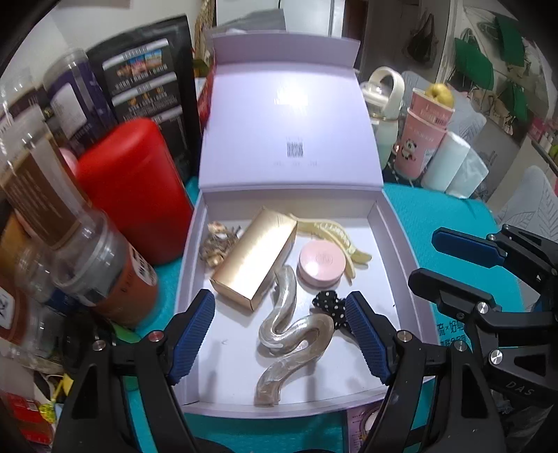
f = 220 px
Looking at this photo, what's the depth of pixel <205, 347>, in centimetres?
The camera is separated from pixel <205, 347> by 18.0 centimeters.
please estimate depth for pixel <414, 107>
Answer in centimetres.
Pixel <414, 107> appears at a camera distance of 26.1 centimeters.
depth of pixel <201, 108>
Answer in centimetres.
The depth of pixel <201, 108> is 23.2 centimeters.
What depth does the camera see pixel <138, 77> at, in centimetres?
Measured from the camera, pixel <138, 77> is 16.1 centimeters away.
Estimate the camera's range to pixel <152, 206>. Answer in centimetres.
Measured from the camera, pixel <152, 206> is 17.8 centimeters away.
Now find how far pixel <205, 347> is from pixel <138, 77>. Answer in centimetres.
The Euclidean distance from pixel <138, 77> to pixel <205, 347> measures 31.3 centimeters.
